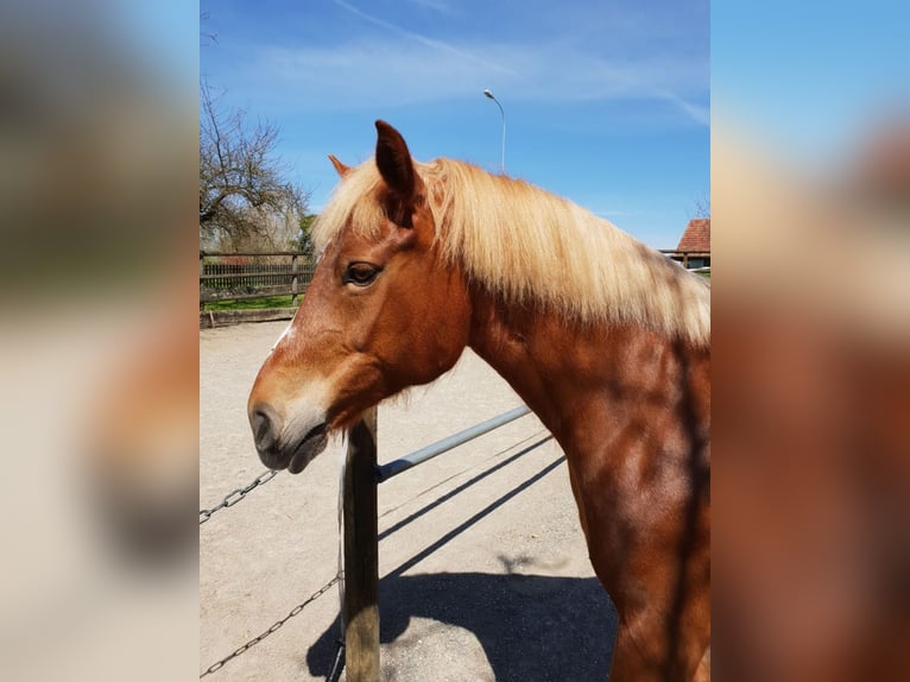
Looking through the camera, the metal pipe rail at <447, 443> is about 1.6m away.
